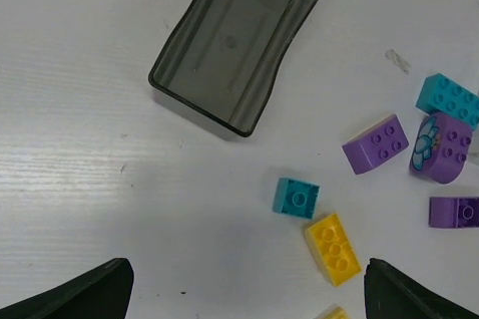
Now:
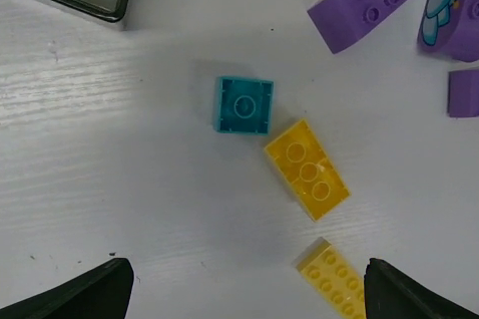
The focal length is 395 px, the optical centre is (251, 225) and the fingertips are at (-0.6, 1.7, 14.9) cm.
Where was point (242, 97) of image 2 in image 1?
[298, 192]
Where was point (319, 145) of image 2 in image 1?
[344, 232]
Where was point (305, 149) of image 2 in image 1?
[334, 233]
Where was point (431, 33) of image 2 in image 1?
[419, 163]
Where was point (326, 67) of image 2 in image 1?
[351, 183]
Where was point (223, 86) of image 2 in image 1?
[288, 184]
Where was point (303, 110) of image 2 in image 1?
[334, 209]
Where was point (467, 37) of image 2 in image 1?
[442, 167]
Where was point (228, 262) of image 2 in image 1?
[265, 313]
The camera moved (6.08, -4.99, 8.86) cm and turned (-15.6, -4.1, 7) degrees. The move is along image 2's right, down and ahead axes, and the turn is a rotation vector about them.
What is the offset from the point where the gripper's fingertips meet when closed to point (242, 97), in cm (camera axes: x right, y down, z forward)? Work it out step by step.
In image 1: (298, 192)
Lens distortion: small
Without the rotation = (298, 192) rotated by (15.6, 4.1, -7) degrees = (319, 70)
Shift in x = 319 - 242 = 77 px
Pixels from centre = 319 - 251 = 68 px
Depth = (focal length × move right - pixels from centre × move ahead) / shift = (395 × 6.08 - 68 × 8.86) / 77 = (2401.6 - 602.48) / 77 = 1799.12 / 77 = 23.4 cm
Right of the camera = (x - centre x) × depth / focal length = (242 - 251) × 23.4 / 395 = -0.5 cm
Down from the camera = (y - centre y) × depth / focal length = (97 - 225) × 23.4 / 395 = -7.6 cm
Offset = (right, down, depth) - fingertips = (-0.5, -7.6, 23.4) - (-0.6, 1.7, 14.9) = (0.1, -9.3, 8.5) cm
Between the fingers? no
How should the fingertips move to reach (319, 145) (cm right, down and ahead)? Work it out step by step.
In image 1: (344, 232)
Lens distortion: small
Without the rotation = (344, 232) rotated by (15.6, 4.1, -7) degrees = (372, 107)
Shift in x = 372 - 319 = 53 px
Pixels from centre = 372 - 251 = 121 px
Depth = (focal length × move right - pixels from centre × move ahead) / shift = (395 × 6.08 - 121 × 8.86) / 53 = (2401.6 - 1072.06) / 53 = 1329.54 / 53 = 25.1 cm
Right of the camera = (x - centre x) × depth / focal length = (319 - 251) × 25.1 / 395 = 4.3 cm
Down from the camera = (y - centre y) × depth / focal length = (145 - 225) × 25.1 / 395 = -5.1 cm
Offset = (right, down, depth) - fingertips = (4.3, -5.1, 25.1) - (-0.6, 1.7, 14.9) = (4.9, -6.8, 10.2) cm
Between the fingers? no
